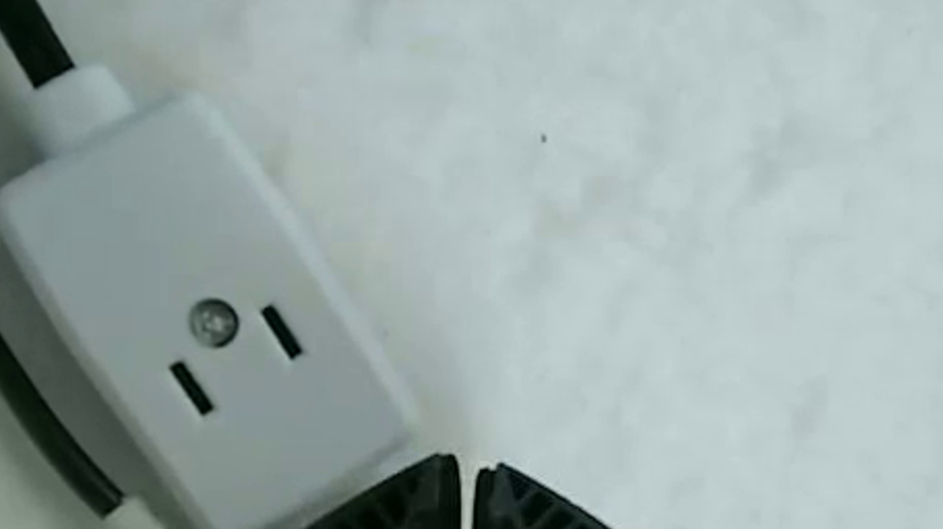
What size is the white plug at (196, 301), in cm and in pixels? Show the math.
True size ≈ 6.1 cm
Edge pixels: (46, 85), (331, 496)
Size in pixels = sqrt((331 - 46)^2 + (496 - 85)^2) = 500 px
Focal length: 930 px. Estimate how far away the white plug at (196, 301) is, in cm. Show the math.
Distance = focal length * true size / size in pixels = 930 * 6.1 / 500 = 11.3 cm
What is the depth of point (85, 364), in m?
0.108
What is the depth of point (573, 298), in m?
0.136
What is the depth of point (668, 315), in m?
0.139
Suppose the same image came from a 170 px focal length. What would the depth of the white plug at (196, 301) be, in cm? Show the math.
Distance = focal length * true size / size in pixels = 170 * 6.1 / 500 = 2.1 cm
